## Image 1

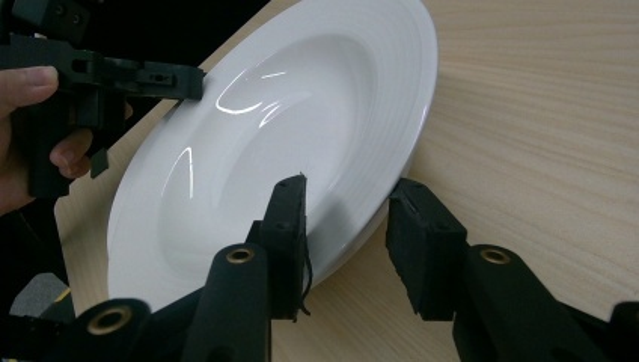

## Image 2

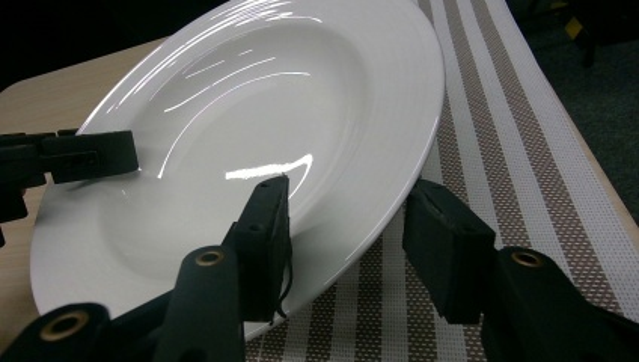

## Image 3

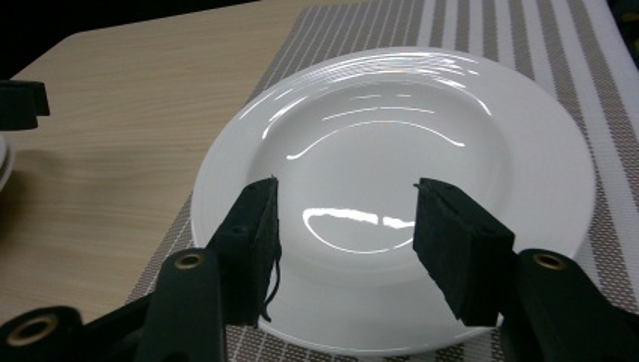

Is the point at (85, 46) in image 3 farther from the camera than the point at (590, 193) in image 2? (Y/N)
Y.
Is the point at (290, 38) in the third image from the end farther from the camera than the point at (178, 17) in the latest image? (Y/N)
N.
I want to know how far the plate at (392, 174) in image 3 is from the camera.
Approx. 21.5 cm.
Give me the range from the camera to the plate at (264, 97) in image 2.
Approx. 19.1 cm.
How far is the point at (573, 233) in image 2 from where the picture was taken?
Approx. 14.8 cm.
